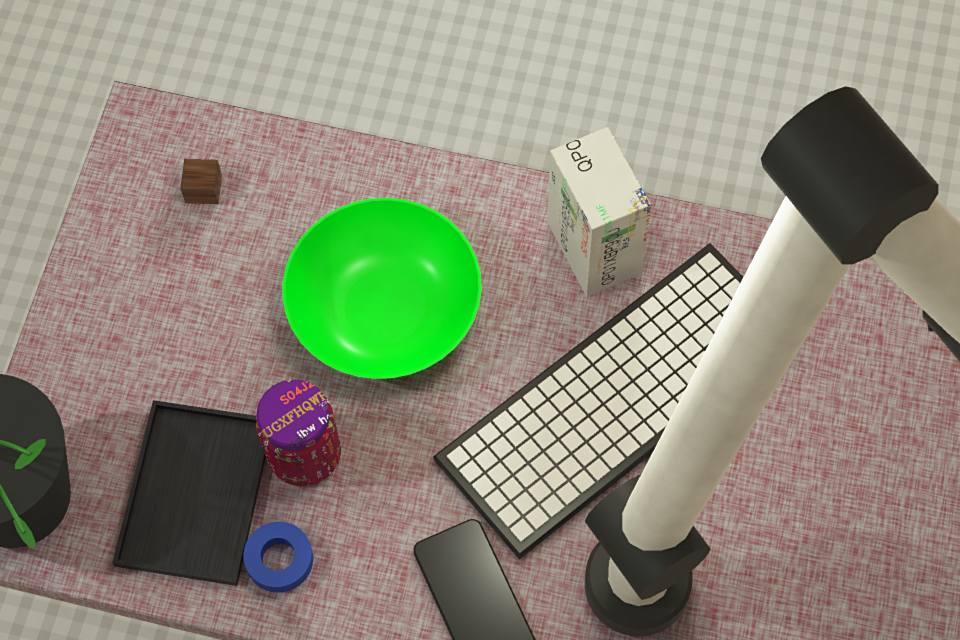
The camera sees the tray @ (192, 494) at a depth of 1.87 meters.
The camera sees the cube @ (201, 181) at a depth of 1.98 meters.
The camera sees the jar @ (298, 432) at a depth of 1.78 meters.
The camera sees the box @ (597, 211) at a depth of 1.82 meters.
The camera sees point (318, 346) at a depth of 1.91 meters.
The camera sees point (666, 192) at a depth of 2.69 meters.
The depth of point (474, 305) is 1.90 meters.
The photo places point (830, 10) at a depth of 2.80 meters.
